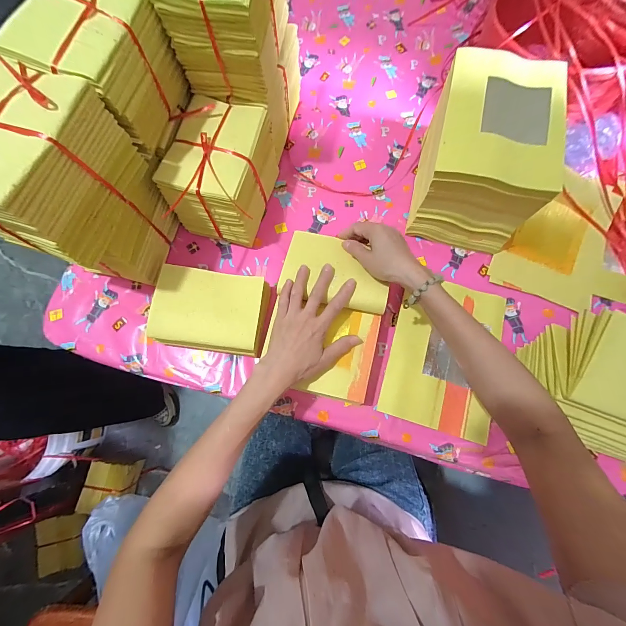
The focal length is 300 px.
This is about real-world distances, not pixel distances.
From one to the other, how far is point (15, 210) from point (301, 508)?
514 mm

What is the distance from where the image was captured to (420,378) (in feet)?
1.50

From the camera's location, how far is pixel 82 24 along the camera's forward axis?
31.9cm

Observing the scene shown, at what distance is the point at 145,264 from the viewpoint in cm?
47.4

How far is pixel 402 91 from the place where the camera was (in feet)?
2.02

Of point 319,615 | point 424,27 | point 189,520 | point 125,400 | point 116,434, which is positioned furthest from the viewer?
point 116,434

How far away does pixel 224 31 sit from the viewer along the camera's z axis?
0.36 metres

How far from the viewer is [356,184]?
0.56m

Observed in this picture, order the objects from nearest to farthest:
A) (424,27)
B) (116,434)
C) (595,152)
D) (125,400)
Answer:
1. (595,152)
2. (424,27)
3. (125,400)
4. (116,434)

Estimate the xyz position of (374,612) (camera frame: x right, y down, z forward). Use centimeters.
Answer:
(4.9, 23.8, 24.0)

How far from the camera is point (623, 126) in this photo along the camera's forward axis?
19.87 inches

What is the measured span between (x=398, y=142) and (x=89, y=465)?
1.33 m

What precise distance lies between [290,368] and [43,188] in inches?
12.33

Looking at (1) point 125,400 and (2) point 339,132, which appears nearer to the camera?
(2) point 339,132

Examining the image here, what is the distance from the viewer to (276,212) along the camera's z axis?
0.55 metres

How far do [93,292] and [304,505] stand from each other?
0.49m

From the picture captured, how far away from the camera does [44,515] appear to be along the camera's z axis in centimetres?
93.0

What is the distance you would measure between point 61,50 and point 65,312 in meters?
0.36

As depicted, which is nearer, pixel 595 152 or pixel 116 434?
pixel 595 152

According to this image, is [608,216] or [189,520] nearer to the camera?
[189,520]

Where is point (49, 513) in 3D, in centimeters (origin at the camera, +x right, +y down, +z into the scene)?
(-82.1, 62.6, 94.1)

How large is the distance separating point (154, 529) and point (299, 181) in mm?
547

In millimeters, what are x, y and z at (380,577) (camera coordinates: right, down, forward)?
(59, 235, 267)
